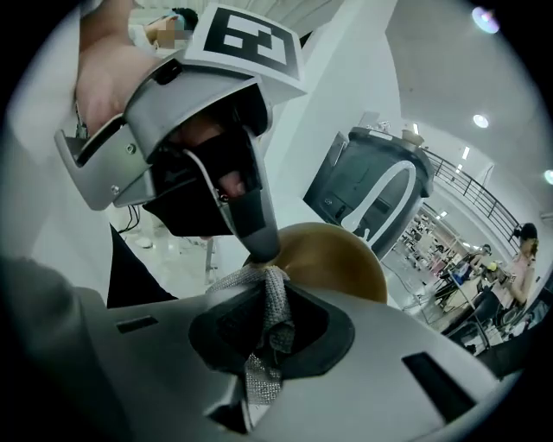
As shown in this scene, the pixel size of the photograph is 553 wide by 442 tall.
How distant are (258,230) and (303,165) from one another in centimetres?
62.3

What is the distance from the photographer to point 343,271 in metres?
0.115

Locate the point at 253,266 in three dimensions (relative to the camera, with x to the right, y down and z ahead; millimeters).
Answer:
(-21, 46, 119)

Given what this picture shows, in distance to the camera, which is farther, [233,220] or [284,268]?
[284,268]

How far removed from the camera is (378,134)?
47.8cm

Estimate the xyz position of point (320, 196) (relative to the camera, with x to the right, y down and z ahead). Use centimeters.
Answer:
(30.7, -14.9, 85.4)

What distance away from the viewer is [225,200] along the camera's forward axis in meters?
0.088

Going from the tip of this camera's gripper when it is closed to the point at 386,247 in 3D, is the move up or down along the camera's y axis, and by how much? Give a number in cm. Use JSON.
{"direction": "down", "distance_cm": 11.2}

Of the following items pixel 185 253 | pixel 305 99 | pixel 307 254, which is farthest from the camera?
pixel 185 253

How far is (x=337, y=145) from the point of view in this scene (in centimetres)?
97.9

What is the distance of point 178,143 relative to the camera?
0.217 ft

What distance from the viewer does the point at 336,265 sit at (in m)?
0.120

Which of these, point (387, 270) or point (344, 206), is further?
point (387, 270)

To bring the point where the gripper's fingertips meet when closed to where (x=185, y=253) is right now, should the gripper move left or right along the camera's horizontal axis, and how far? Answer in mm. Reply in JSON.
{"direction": "left", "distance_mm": 782}

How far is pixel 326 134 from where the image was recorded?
564mm

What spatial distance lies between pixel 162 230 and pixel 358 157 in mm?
1740

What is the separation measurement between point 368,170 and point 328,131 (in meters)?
0.290

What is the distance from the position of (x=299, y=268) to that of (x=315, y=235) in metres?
0.041

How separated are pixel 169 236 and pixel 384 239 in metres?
1.660

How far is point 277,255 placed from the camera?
13.1cm

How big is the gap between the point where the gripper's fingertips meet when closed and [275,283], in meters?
0.031

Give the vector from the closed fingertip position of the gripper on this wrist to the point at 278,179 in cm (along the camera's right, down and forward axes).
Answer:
(2.1, -24.8, 52.6)

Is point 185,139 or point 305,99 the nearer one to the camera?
point 185,139

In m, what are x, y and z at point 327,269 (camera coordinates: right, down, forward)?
(0.053, 0.053, 0.124)

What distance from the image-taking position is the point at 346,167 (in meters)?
0.703

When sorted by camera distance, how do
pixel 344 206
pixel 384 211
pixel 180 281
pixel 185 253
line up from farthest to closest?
pixel 185 253
pixel 180 281
pixel 344 206
pixel 384 211

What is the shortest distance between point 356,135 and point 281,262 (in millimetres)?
846
